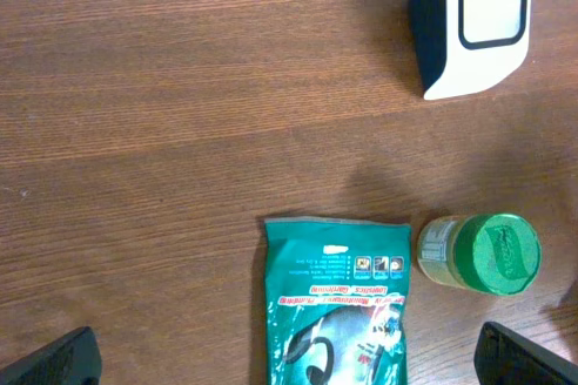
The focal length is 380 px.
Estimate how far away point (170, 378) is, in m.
0.319
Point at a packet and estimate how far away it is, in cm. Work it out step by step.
Pixel: (337, 259)
Opposite edges: (267, 319), (401, 319)
Span in pixels = 401 - 267 = 134 px
True span ≈ 12.4 cm
Distance from the camera = focal length * true span / span in pixels = 380 * 12.4 / 134 = 35.2 cm
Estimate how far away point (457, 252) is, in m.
0.315
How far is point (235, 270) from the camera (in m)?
0.337
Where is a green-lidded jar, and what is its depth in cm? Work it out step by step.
Pixel: (478, 250)
Opposite edges: (479, 215), (479, 291)
Span in pixels = 291 - 215 = 76 px
True span ≈ 6.2 cm
Distance from the camera = focal length * true span / span in pixels = 380 * 6.2 / 76 = 31.0 cm
